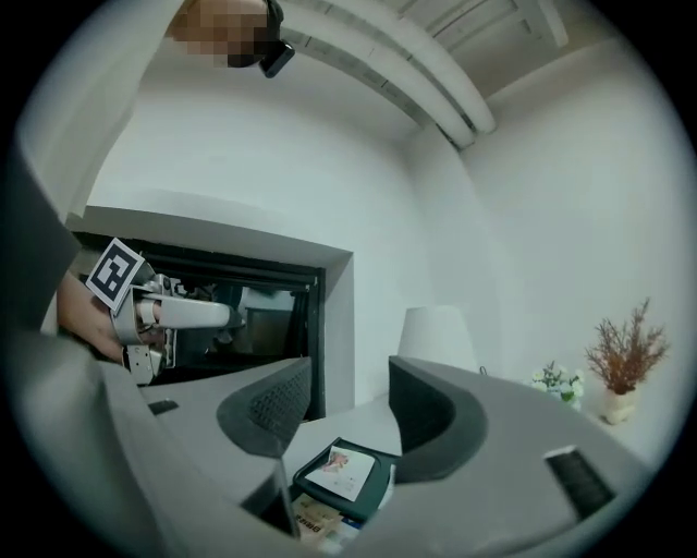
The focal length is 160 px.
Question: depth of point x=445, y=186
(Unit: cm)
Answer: 91.8 cm

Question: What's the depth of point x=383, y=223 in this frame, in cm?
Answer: 81.1 cm

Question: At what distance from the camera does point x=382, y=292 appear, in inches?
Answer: 27.4 in

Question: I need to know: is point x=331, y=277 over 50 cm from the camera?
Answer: Yes

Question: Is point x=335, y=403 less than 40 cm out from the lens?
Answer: No

